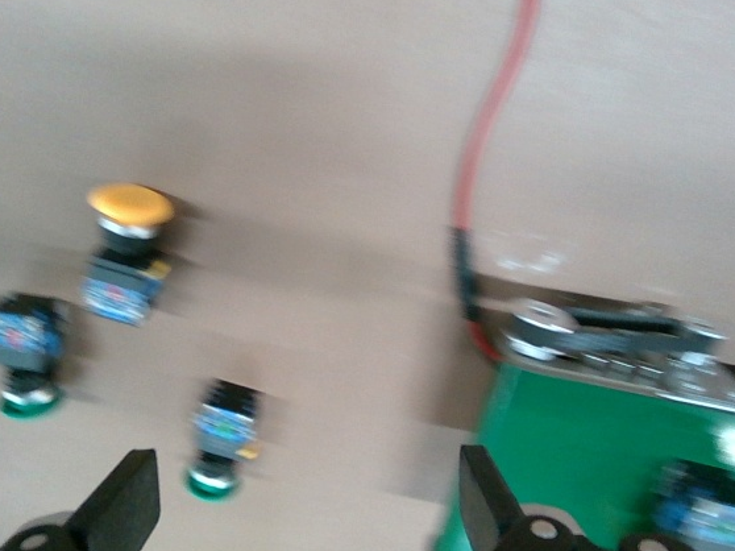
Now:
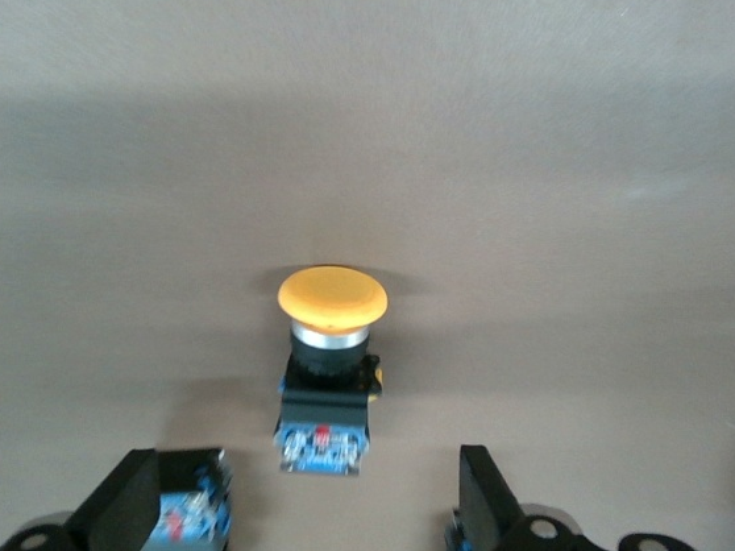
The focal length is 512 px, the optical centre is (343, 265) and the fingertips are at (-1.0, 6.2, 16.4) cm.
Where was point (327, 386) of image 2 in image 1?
[119, 260]
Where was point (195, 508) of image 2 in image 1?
[30, 328]
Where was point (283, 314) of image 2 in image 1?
[92, 208]
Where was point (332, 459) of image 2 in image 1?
[124, 312]
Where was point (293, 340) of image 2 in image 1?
[99, 226]
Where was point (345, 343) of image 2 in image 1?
[131, 233]
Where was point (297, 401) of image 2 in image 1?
[98, 266]
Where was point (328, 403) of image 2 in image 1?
[119, 271]
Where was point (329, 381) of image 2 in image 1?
[122, 257]
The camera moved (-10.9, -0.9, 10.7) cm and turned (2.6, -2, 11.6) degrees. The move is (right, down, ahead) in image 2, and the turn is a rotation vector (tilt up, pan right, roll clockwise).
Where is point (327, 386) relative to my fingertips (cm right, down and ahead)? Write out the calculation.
Match in image 1: (119, 260)
Lens distortion: small
Corrected for the turn = (119, 260) rotated by (-2.6, 2, -11.6) degrees = (145, 326)
Parallax in x = 145 - 327 = -182 px
Pixels from centre = 145 - 343 = -198 px
Depth = (focal length * move right - pixels from centre * move ahead) / parallax = (512 * (-10.9) - (-198) * 10.7) / (-182) = (-5580.8 - (-2118.6)) / (-182) = -3462.2 / (-182) = 19.0 cm
Right of the camera = (x - centre x) * depth / focal length = (327 - 343) * 19.0 / 512 = -0.6 cm
Down from the camera = (y - centre y) * depth / focal length = (386 - 265) * 19.0 / 512 = 4.5 cm
From the fingertips = (right, down, depth) - fingertips = (-0.6, 4.5, 19.0) - (-1.0, 6.2, 16.4) = (0.4, -1.7, 2.6) cm
Between the fingers? no
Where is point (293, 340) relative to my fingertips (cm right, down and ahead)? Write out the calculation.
Match in image 1: (99, 226)
Lens distortion: small
Corrected for the turn = (99, 226) rotated by (-2.6, 2, -11.6) degrees = (120, 297)
Parallax in x = 120 - 293 = -173 px
Pixels from centre = 120 - 343 = -223 px
Depth = (focal length * move right - pixels from centre * move ahead) / parallax = (512 * (-10.9) - (-223) * 10.7) / (-173) = (-5580.8 - (-2386.1)) / (-173) = -3194.7 / (-173) = 18.5 cm
Right of the camera = (x - centre x) * depth / focal length = (293 - 343) * 18.5 / 512 = -1.8 cm
Down from the camera = (y - centre y) * depth / focal length = (340 - 265) * 18.5 / 512 = 2.7 cm
From the fingertips = (right, down, depth) - fingertips = (-1.8, 2.7, 18.5) - (-1.0, 6.2, 16.4) = (-0.8, -3.5, 2.1) cm
Between the fingers? no
